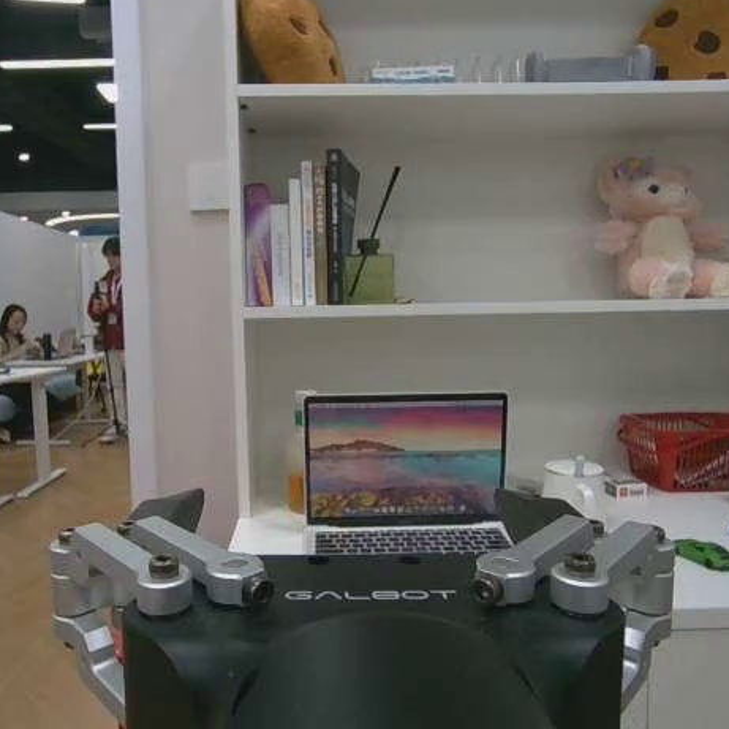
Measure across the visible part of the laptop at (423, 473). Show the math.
Real size ≈ 29.5 cm
Opposite edges: (306, 475), (504, 473)
Size in pixels = √((504 - 306)² + (475 - 473)²) = 198 px
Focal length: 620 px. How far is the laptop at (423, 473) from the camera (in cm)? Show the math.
Distance from the camera = focal length × real size / size in pixels = 620 × 29.5 / 198 = 92.4 cm
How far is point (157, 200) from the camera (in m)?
1.212
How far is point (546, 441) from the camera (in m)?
1.261
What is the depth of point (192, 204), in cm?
121.4
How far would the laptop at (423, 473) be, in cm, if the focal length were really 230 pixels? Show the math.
Distance from the camera = focal length × real size / size in pixels = 230 × 29.5 / 198 = 34.3 cm
